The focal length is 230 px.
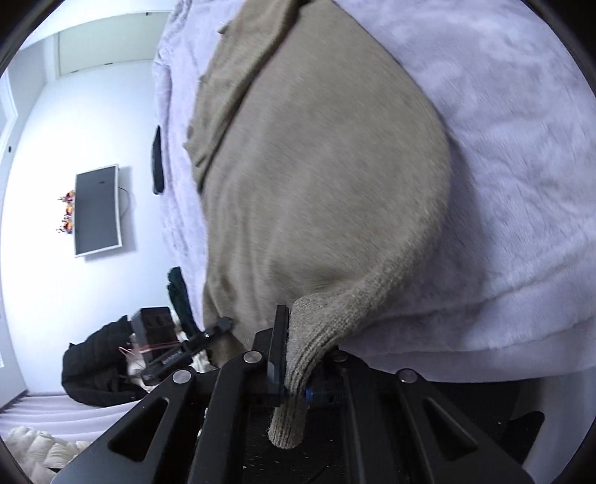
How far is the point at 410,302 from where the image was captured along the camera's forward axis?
0.374 ft

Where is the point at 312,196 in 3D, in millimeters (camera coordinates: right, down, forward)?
(14, -41, 158)

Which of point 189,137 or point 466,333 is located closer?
point 466,333

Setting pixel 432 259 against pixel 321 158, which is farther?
pixel 321 158

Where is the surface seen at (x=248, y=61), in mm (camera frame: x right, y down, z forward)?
(-55, -238, 205)

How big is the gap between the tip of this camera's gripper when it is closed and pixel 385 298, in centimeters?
5.8

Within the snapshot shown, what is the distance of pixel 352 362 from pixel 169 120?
38.61 inches

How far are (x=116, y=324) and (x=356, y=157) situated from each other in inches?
61.35

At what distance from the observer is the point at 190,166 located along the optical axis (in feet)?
1.606

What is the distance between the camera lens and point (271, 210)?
20.4 cm

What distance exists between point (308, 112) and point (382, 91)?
0.225ft

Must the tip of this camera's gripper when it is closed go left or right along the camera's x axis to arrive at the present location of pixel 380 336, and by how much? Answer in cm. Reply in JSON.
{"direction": "right", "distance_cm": 5.6}

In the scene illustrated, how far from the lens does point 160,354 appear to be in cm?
27.9

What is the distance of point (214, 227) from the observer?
1.180 feet

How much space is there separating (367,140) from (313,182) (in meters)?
0.051

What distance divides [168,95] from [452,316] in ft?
3.734

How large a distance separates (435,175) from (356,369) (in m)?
0.090

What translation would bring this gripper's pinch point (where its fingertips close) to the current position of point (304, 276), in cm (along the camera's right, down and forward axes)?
(0.8, -1.9, 4.9)

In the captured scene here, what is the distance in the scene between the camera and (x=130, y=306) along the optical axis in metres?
1.356

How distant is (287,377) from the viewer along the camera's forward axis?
0.075m

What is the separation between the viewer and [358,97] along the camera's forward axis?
115 mm

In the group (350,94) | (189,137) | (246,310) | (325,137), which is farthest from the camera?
(189,137)

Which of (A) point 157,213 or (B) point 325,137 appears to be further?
(A) point 157,213

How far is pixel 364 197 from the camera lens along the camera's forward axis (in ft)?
0.413

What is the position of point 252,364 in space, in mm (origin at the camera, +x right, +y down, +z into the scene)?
(-15, 41, 77)

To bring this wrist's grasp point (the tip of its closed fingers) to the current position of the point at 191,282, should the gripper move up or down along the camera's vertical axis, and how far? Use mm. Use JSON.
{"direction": "down", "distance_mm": 56}

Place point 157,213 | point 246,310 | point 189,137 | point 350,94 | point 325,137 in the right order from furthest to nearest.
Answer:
1. point 157,213
2. point 189,137
3. point 246,310
4. point 325,137
5. point 350,94
